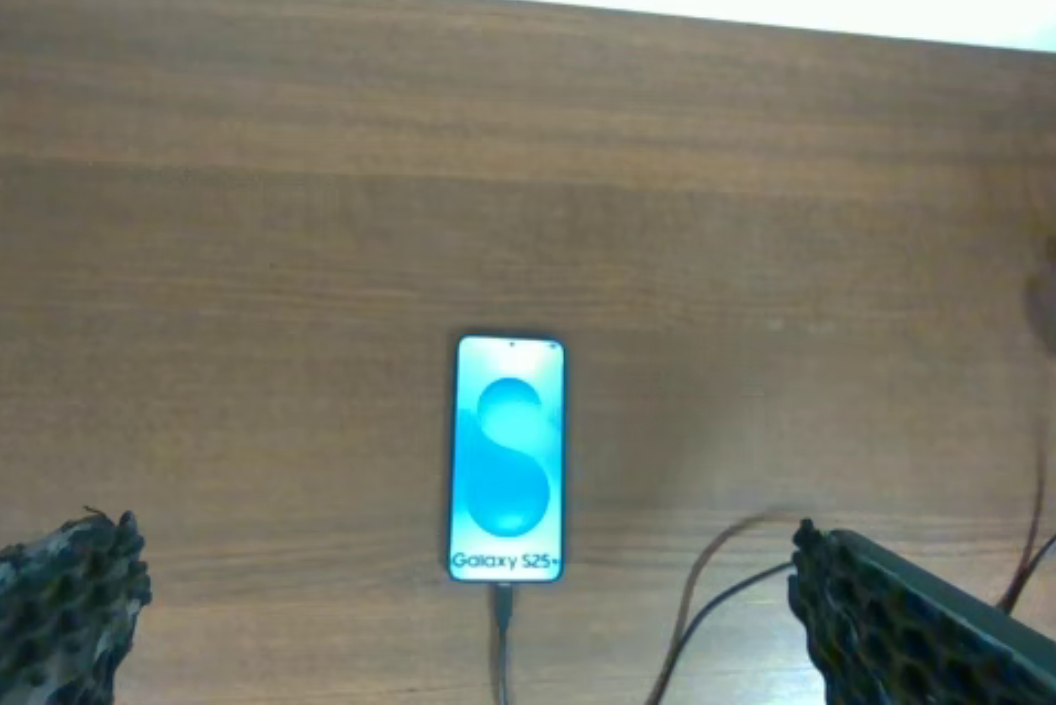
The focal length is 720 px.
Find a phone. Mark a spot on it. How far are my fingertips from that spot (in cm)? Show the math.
Where the fingertips would meet: at (476, 562), depth ≈ 9.5 cm
Phone: at (509, 403), depth ≈ 48.2 cm
Forward = object depth − fingertip depth = 48.2 − 9.5 = 38.7 cm
Right of the fingertips ≈ 1.8 cm
Down from the fingertips ≈ 3.0 cm
Total distance = √(forward² + right² + down²) = √(38.7² + 1.8² + 3.0²) = 38.9 cm
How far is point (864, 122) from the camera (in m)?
0.587
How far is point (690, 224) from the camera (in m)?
0.540
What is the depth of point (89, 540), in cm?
8.5
